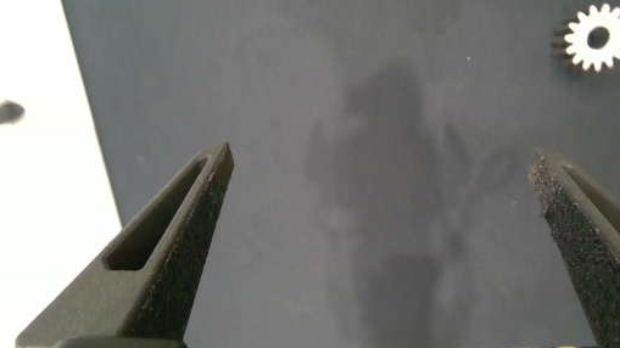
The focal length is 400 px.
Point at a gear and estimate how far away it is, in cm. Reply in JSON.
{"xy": [607, 21], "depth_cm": 26.1}
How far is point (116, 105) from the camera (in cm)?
33.5
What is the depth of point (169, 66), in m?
0.32
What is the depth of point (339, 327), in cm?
36.7
